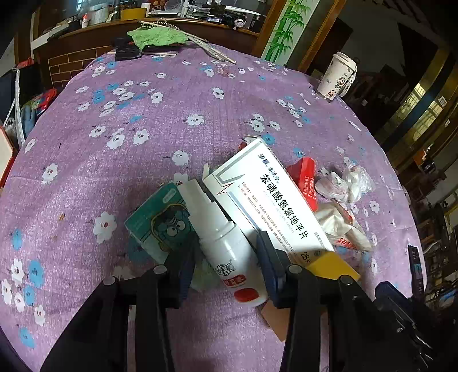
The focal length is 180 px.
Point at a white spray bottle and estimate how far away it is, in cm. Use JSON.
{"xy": [225, 245], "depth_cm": 10.0}
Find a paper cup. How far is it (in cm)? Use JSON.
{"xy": [341, 67], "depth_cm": 37.0}
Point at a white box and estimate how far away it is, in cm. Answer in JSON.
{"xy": [252, 186], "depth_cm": 11.3}
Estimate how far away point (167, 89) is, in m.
0.238
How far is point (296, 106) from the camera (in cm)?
34.5
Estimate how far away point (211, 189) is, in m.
0.116
